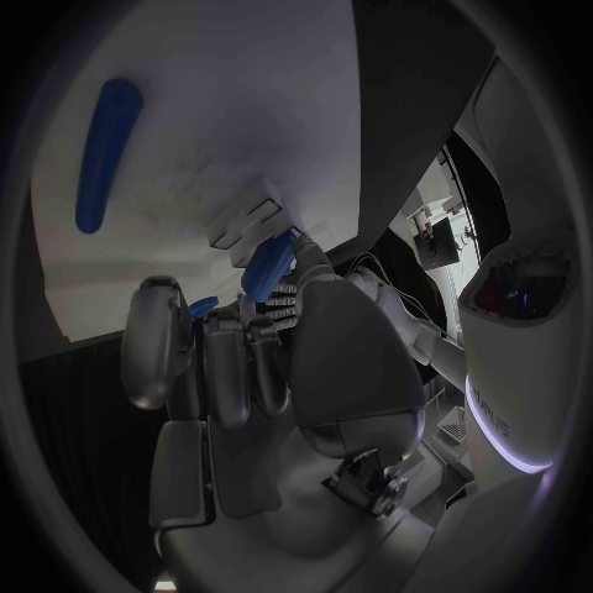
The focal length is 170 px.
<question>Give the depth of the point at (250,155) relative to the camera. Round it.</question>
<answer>7 cm</answer>
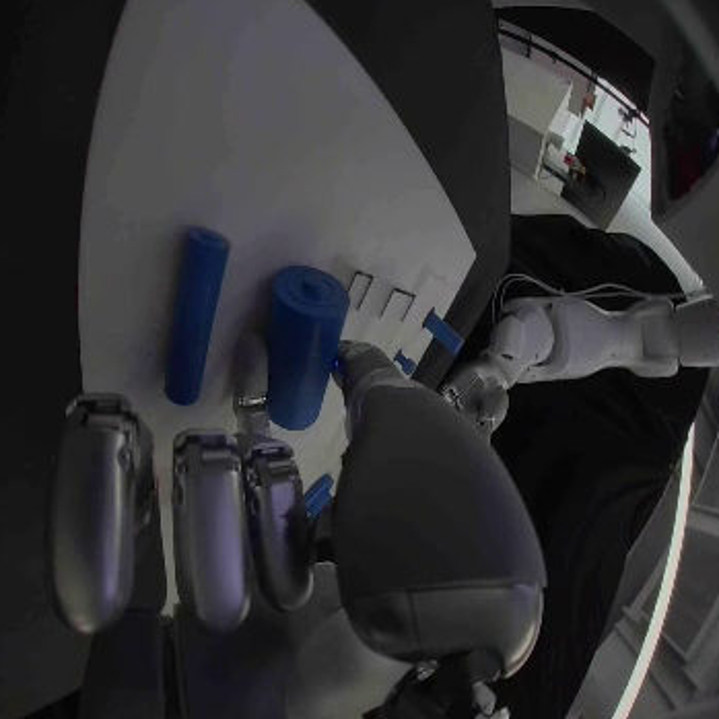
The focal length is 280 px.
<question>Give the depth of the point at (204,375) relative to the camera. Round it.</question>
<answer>11 cm</answer>
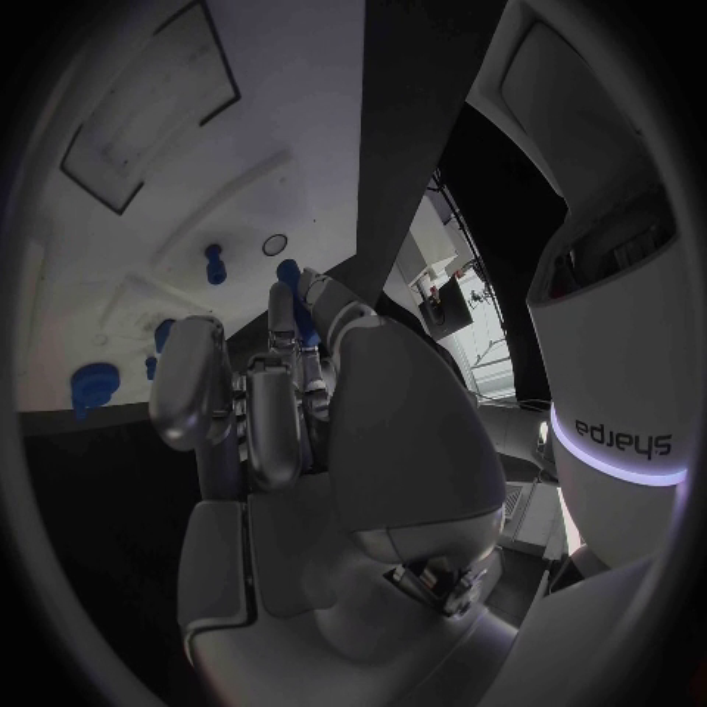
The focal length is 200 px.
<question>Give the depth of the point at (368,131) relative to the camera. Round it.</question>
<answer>10 cm</answer>
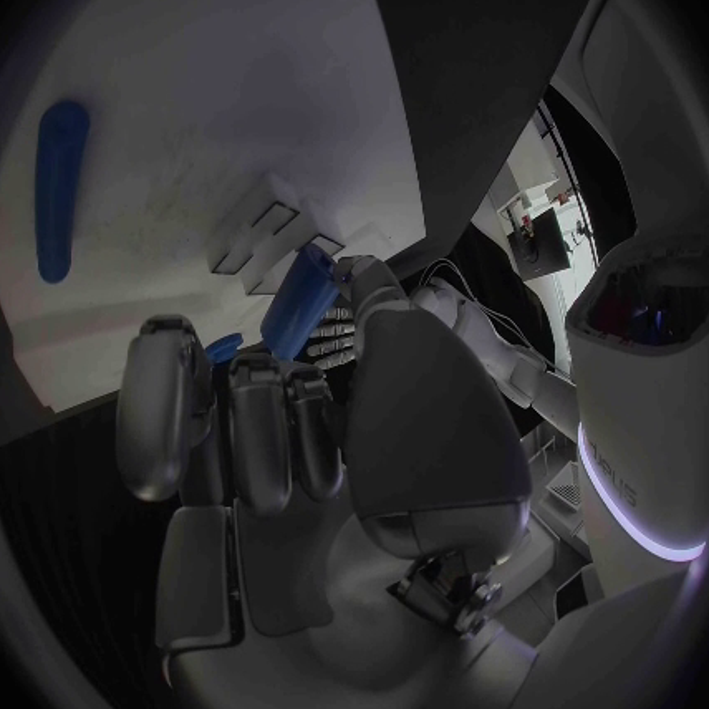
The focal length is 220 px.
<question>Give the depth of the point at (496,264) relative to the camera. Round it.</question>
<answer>121 cm</answer>
